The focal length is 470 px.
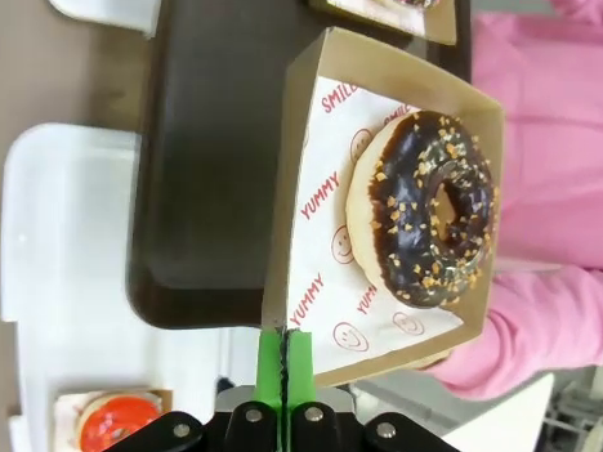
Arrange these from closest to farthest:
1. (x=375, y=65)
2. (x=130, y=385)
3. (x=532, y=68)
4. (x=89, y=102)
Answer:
(x=375, y=65)
(x=89, y=102)
(x=130, y=385)
(x=532, y=68)

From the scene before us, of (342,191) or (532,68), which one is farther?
(532,68)

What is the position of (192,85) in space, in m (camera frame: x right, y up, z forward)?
(-0.064, 0.084, 0.264)

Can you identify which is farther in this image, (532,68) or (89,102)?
(532,68)

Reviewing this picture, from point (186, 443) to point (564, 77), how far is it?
2.040 ft

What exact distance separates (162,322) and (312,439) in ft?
0.607

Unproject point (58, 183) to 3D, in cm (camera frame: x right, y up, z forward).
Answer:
(-22.5, 4.0, 39.1)

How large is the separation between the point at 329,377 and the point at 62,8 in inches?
15.39

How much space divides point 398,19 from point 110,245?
0.336m

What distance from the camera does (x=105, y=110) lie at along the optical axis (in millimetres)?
422

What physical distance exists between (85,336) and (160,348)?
86mm

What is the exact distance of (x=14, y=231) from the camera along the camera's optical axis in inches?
13.92

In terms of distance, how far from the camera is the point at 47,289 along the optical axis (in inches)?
15.39

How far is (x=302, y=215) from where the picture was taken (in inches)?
7.07

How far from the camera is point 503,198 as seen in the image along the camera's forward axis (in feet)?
1.956

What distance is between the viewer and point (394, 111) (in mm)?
206

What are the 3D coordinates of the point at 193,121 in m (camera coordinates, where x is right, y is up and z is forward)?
(-0.063, 0.062, 0.267)

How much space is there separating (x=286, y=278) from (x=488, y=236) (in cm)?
10.9

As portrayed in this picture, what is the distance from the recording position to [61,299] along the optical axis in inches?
15.82

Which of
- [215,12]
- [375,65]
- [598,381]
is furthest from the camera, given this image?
[598,381]

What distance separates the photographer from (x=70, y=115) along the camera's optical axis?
1.313 ft

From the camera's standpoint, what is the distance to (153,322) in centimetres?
25.4

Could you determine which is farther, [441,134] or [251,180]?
[251,180]
